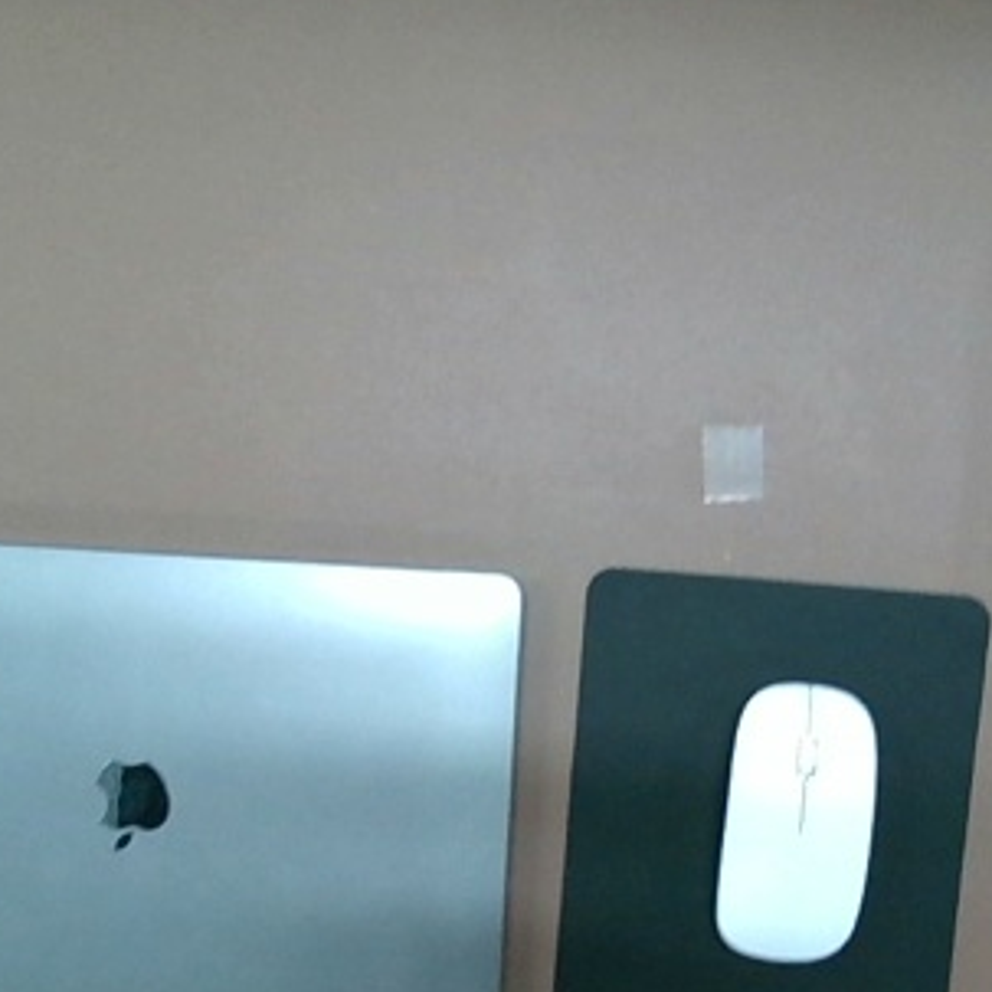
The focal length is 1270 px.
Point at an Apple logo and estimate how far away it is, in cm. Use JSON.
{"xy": [139, 800], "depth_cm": 51.9}
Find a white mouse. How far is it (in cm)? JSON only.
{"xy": [800, 810], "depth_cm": 52.0}
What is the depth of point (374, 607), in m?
0.509
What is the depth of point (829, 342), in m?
0.505
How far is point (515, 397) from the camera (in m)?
0.511
